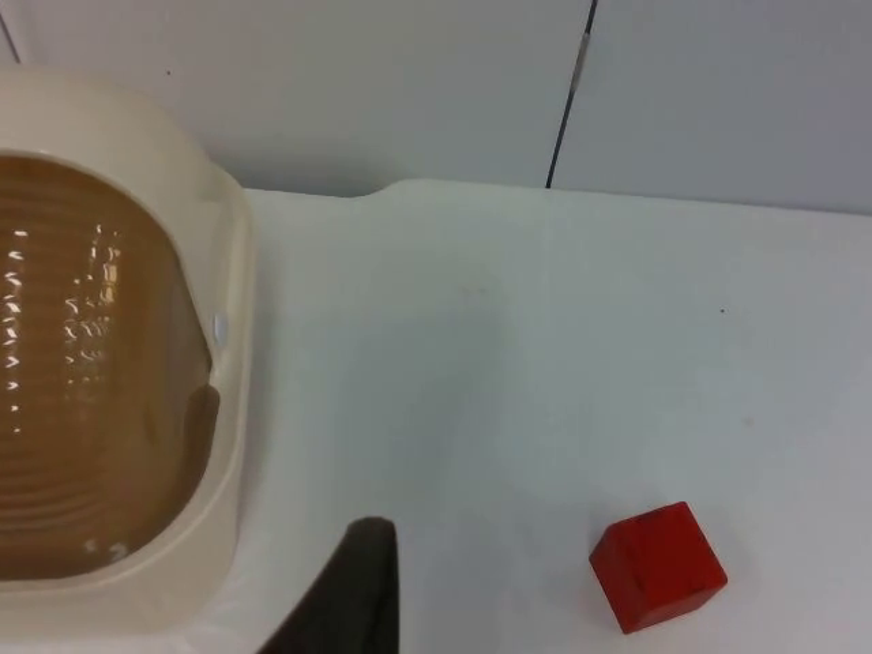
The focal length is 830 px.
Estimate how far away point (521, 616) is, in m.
0.484
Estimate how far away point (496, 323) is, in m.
0.607
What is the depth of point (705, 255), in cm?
65.9
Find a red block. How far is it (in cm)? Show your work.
Pixel: (657, 566)
Edges: (604, 590), (707, 541)
Span in the image = √((707 - 604)² + (590 - 541)²) = 114 px
True span ≈ 6.7 cm
Distance from the camera = focal length · true span / span in the image = 830 · 6.7 / 114 = 48.8 cm
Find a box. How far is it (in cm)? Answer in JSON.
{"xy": [232, 409], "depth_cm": 39.0}
